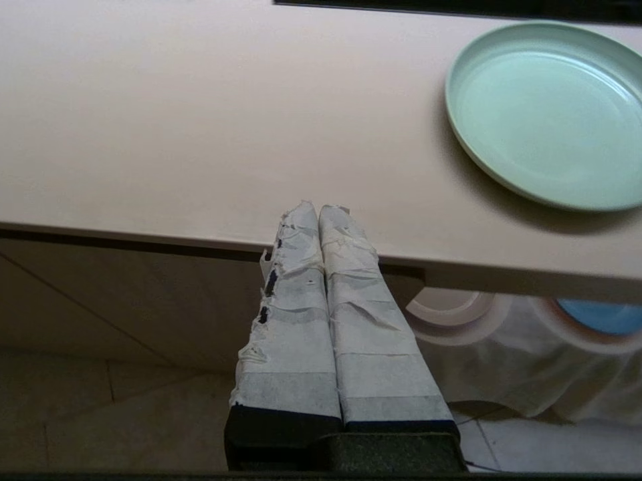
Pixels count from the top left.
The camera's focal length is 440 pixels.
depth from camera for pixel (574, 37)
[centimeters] Roughly 41 centimetres
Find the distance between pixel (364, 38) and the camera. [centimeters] Roughly 41 centimetres
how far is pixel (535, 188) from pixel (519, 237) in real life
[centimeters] Roughly 4 centimetres
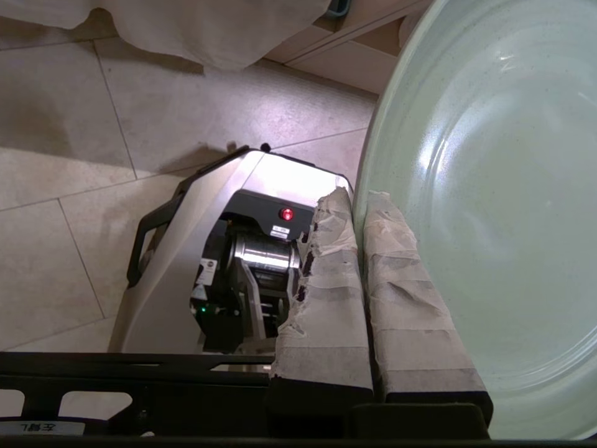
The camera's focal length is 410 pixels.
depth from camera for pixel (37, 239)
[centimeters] Roughly 98 centimetres
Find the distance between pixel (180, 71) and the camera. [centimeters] Roughly 99 centimetres
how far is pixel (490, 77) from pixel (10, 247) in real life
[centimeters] Roughly 111 centimetres
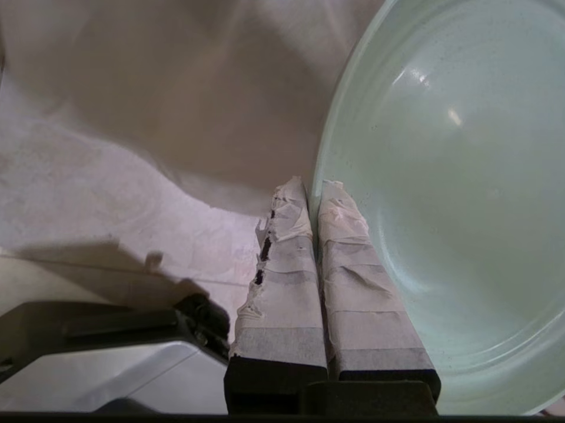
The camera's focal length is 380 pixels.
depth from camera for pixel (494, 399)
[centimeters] Roughly 17 centimetres
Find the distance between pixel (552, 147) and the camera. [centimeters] Roughly 17 centimetres
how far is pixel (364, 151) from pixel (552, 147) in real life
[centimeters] Roughly 9 centimetres
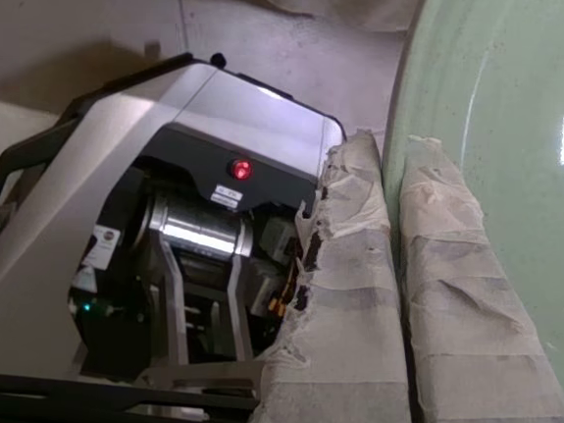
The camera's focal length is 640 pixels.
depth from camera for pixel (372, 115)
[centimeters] Roughly 122 centimetres
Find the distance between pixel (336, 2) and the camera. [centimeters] Roughly 81 centimetres
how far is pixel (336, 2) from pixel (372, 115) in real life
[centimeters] Roughly 42 centimetres
